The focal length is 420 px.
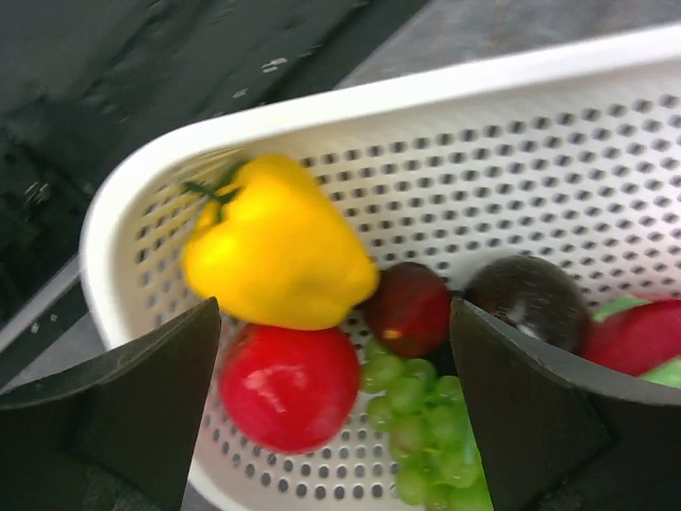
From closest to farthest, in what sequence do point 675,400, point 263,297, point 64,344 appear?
1. point 675,400
2. point 263,297
3. point 64,344

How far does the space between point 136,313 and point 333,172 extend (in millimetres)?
117

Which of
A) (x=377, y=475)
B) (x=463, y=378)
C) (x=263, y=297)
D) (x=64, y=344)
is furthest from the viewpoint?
(x=64, y=344)

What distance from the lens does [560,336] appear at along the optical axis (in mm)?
198

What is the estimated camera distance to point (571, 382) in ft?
0.254

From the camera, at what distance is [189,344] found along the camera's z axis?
0.396 feet

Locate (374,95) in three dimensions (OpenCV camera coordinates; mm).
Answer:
(11, -48, 125)

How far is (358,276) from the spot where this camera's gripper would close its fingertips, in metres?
0.043

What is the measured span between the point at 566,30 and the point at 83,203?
268 millimetres

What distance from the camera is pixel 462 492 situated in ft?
0.646

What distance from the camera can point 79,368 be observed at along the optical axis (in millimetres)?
90

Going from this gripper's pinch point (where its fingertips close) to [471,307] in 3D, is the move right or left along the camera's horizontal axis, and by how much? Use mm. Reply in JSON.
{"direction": "right", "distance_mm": 45}

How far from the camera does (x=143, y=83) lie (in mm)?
207

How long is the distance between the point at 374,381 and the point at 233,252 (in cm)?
11.0

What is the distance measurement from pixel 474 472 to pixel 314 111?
17.4 cm

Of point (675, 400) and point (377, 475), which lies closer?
point (675, 400)

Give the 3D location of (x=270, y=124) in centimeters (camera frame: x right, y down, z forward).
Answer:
(-2.1, -4.1, 13.0)

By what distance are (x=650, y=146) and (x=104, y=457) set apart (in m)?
0.258

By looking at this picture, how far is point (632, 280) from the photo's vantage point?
0.246 metres

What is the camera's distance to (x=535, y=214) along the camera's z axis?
228 millimetres

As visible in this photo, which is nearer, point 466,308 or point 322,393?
point 466,308

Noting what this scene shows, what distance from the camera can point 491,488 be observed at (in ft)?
0.365

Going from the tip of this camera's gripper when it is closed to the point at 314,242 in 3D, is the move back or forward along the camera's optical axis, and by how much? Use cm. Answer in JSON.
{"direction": "forward", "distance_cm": 2.0}

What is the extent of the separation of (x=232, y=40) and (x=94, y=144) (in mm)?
95

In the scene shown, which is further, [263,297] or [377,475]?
[377,475]

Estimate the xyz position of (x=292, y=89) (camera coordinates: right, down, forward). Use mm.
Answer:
(-23, -83, 207)

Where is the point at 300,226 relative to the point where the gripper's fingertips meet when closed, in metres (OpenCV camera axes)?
(-0.013, -0.033, 0.016)
